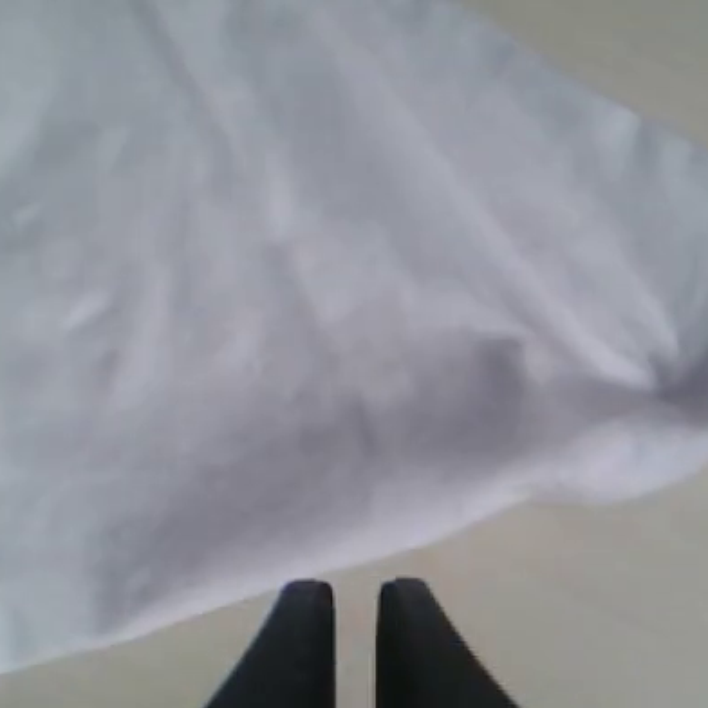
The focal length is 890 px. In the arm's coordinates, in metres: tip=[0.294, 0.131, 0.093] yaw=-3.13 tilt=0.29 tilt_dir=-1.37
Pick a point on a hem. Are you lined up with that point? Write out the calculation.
Hem: pixel (318, 544)
Spot straight below the gripper: (370, 499)
Error right in the picture ≈ -0.013 m
Error up in the picture ≈ -0.012 m
Picture right, in the arm's axes = (cos(yaw), sin(yaw)) = (cos(-3.13), sin(-3.13)) = (-1.000, -0.012)
Picture up, in the arm's axes = (-sin(yaw), cos(yaw)) = (0.012, -1.000)
Move = error right · picture right + error up · picture up = -0.013 · (-1.000, -0.012) + (-0.012) · (0.012, -1.000) = (0.013, 0.012) m
Target = tip + move = (0.294, 0.131) + (0.013, 0.012) = (0.307, 0.143) m
Distance to move = √(0.013² + 0.012²) = 0.018 m
Lined up (within 0.02 m)? 0.018 < 0.02, so yes
